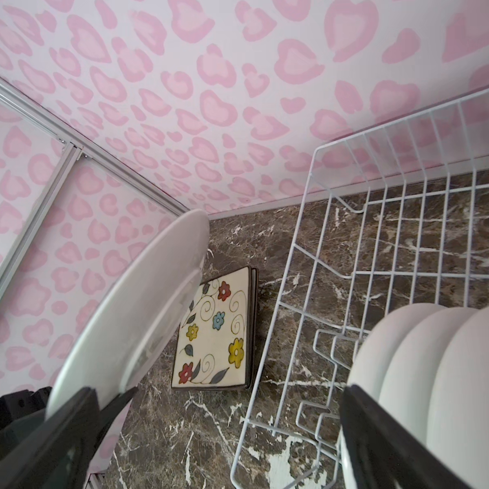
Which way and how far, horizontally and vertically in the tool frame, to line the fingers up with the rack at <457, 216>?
right: 32 cm, down: 4 cm
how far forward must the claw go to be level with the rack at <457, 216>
about 28 cm
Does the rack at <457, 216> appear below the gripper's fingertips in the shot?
no
